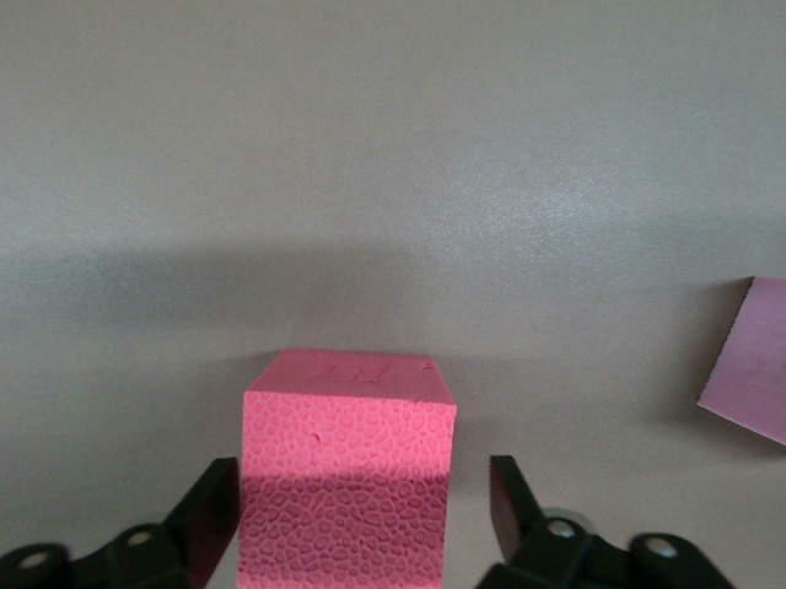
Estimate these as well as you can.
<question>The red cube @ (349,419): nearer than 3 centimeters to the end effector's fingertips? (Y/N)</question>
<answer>N</answer>
